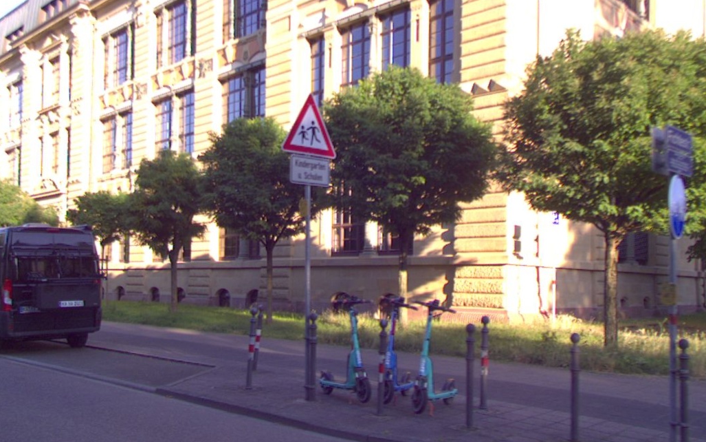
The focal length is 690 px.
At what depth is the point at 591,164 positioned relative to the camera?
13.8 meters

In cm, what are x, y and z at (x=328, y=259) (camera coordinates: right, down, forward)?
(-87, 132, 2436)

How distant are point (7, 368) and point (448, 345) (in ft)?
29.6

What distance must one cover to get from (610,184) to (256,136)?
1002cm

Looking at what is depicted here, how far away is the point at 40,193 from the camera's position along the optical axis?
4161cm

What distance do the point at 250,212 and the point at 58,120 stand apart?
28308 millimetres

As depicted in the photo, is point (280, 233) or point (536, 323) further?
point (536, 323)

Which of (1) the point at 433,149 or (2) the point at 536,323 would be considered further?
(2) the point at 536,323

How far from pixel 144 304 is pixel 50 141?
15.3m

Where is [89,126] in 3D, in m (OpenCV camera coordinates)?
(-15.08, -5.24, 38.82)

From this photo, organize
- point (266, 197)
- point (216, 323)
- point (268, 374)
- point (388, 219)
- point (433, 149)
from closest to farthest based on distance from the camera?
point (268, 374), point (433, 149), point (388, 219), point (266, 197), point (216, 323)

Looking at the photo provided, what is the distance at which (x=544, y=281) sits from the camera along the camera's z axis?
21.3 m

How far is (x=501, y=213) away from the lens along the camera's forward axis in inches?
767

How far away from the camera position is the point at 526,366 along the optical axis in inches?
490

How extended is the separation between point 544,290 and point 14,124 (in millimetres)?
40890

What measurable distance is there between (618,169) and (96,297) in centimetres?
985

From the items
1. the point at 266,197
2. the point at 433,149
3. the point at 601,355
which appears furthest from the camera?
the point at 266,197

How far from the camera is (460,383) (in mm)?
10902

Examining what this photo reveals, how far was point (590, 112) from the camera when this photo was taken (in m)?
11.6

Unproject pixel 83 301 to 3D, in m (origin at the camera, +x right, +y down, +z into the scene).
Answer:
(-5.26, 1.52, 13.06)

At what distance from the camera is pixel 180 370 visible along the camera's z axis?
12.0 metres

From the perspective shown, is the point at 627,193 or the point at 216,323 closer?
the point at 627,193

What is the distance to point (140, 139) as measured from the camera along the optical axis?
3496 centimetres
